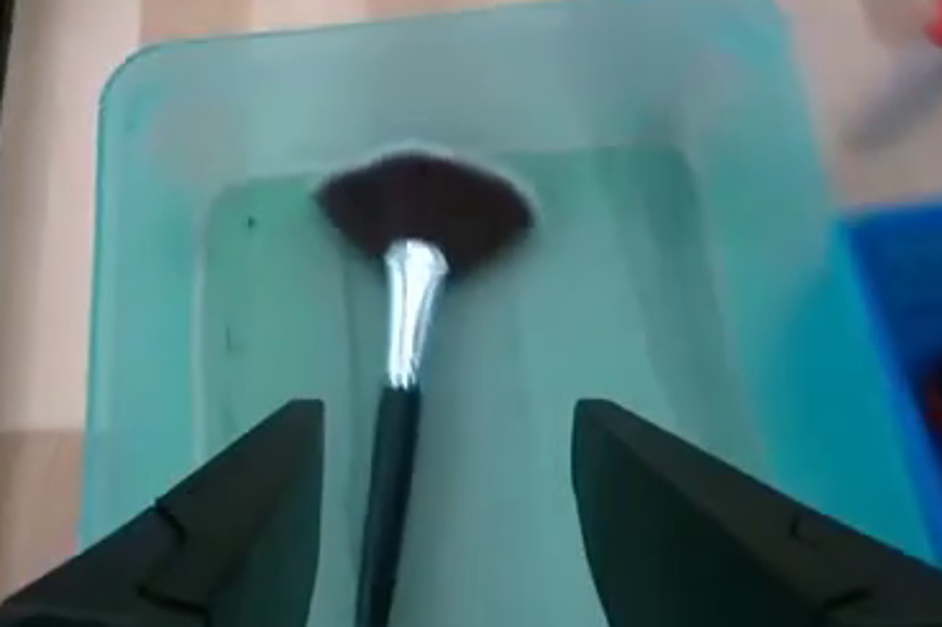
[INFO] lateral gap from the gripper to the green tray at <730, 280>: Right 100 mm
[INFO] forward reach from the gripper tips to the green tray at <730, 280>: 149 mm
